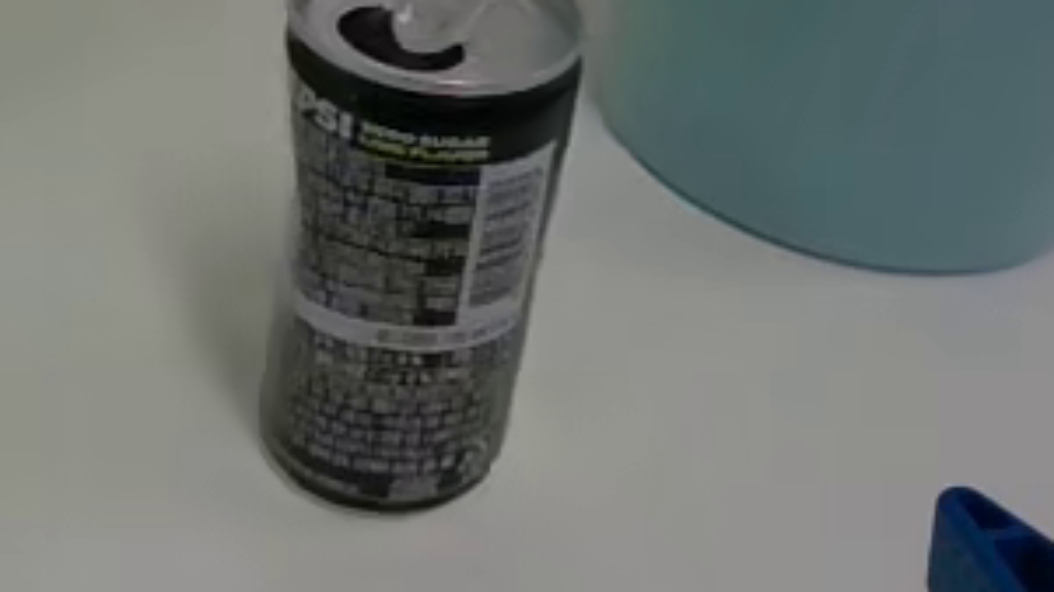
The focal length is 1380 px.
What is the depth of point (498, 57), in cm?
23.0
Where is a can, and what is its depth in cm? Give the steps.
Location: (432, 120)
Edges: (295, 217), (540, 232)
Size in pixels = sqrt((540 - 295)^2 + (232 - 217)^2) = 245 px
Actual size: about 4.3 cm
Distance = focal length * actual size / size in pixels = 1380 * 4.3 / 245 = 24.2 cm
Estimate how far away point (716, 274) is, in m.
0.356
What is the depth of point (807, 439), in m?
0.306
